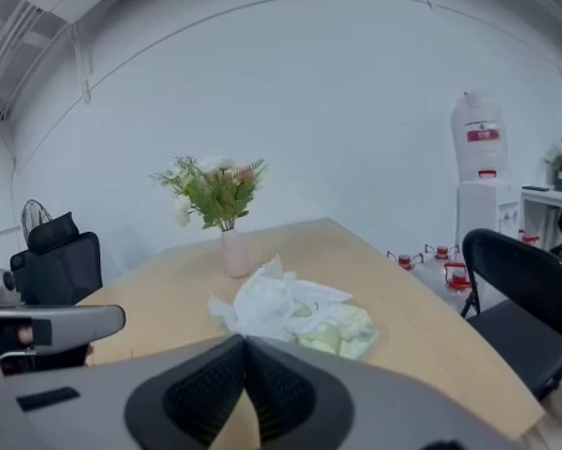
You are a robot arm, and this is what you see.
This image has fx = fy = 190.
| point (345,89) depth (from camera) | 87 centimeters |
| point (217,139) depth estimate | 92 centimeters |
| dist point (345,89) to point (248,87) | 50 centimeters |
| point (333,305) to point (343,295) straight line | 6 centimeters |
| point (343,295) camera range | 24 centimeters |
